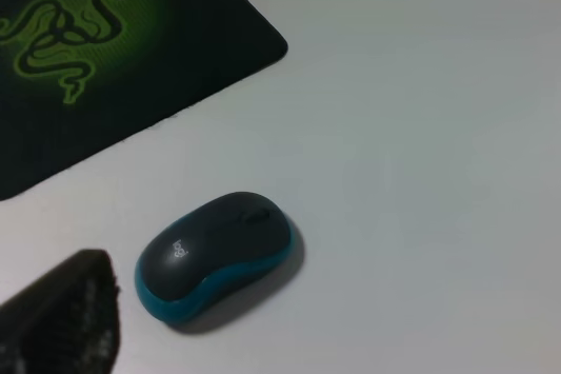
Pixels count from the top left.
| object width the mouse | 55 mm |
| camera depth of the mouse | 370 mm |
